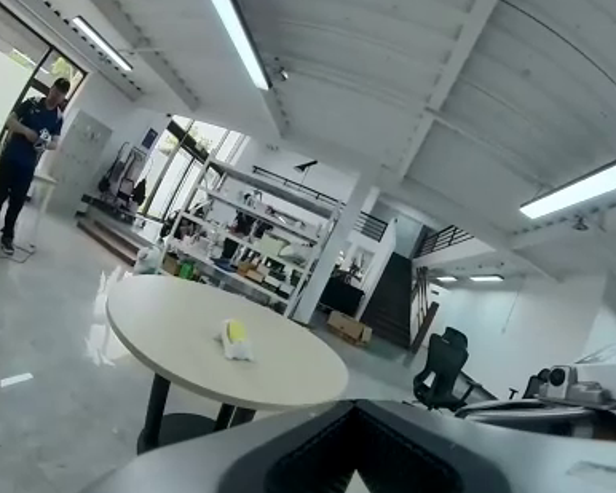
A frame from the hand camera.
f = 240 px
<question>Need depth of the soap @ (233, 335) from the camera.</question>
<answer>0.699 meters</answer>
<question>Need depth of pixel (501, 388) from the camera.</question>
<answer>2.904 meters</answer>
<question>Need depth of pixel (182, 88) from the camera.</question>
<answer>3.663 meters</answer>
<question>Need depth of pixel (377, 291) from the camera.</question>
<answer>5.003 meters</answer>
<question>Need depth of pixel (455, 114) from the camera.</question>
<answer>1.858 meters</answer>
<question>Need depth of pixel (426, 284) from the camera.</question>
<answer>4.945 meters</answer>
